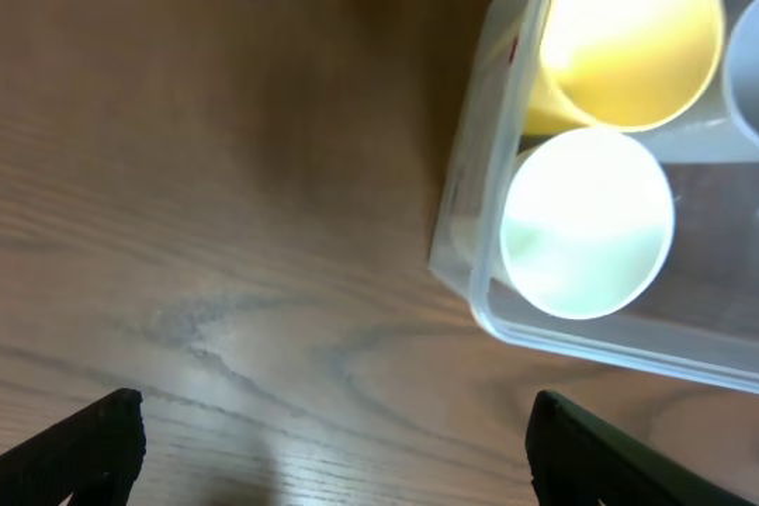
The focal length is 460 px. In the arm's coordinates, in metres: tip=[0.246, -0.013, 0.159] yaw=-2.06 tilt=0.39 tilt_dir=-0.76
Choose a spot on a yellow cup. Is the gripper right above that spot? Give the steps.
Yellow cup: pixel (630, 51)
Spot straight below the gripper: (296, 292)
Error right in the picture ≈ 0.158 m
Error up in the picture ≈ 0.124 m
Picture right, in the arm's axes = (cos(yaw), sin(yaw)) = (cos(-2.06), sin(-2.06)) = (-0.470, -0.883)
Picture up, in the arm's axes = (-sin(yaw), cos(yaw)) = (0.883, -0.470)
Move = error right × picture right + error up × picture up = 0.158 × (-0.470, -0.883) + 0.124 × (0.883, -0.470) = (0.035, -0.198) m
New position = tip + move = (0.246, -0.013) + (0.035, -0.198) = (0.281, -0.211) m
Length of the move = √(0.035² + (-0.198)²) = 0.201 m
Lined up (within 0.02 m)? 0.201 ≥ 0.02, so no
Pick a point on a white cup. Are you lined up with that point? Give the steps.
White cup: pixel (721, 132)
Spot straight below the gripper: (296, 292)
Error right in the picture ≈ 0.196 m
Error up in the picture ≈ 0.084 m
Picture right, in the arm's axes = (cos(yaw), sin(yaw)) = (cos(-2.06), sin(-2.06)) = (-0.470, -0.883)
Picture up, in the arm's axes = (-sin(yaw), cos(yaw)) = (0.883, -0.470)
Move = error right × picture right + error up × picture up = 0.196 × (-0.470, -0.883) + 0.084 × (0.883, -0.470) = (-0.018, -0.213) m
New position = tip + move = (0.246, -0.013) + (-0.018, -0.213) = (0.228, -0.226) m
Length of the move = √((-0.018)² + (-0.213)²) = 0.214 m
Lined up (within 0.02 m)? 0.214 ≥ 0.02, so no
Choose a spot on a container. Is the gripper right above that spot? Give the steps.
Container: pixel (693, 332)
Spot straight below the gripper: (296, 292)
Error right in the picture ≈ 0.257 m
Error up in the picture ≈ -0.030 m
Picture right, in the arm's axes = (cos(yaw), sin(yaw)) = (cos(-2.06), sin(-2.06)) = (-0.470, -0.883)
Picture up, in the arm's axes = (-sin(yaw), cos(yaw)) = (0.883, -0.470)
Move = error right × picture right + error up × picture up = 0.257 × (-0.470, -0.883) + (-0.030) × (0.883, -0.470) = (-0.147, -0.213) m
New position = tip + move = (0.246, -0.013) + (-0.147, -0.213) = (0.099, -0.226) m
Length of the move = √((-0.147)² + (-0.213)²) = 0.259 m
Lined up (within 0.02 m)? 0.259 ≥ 0.02, so no
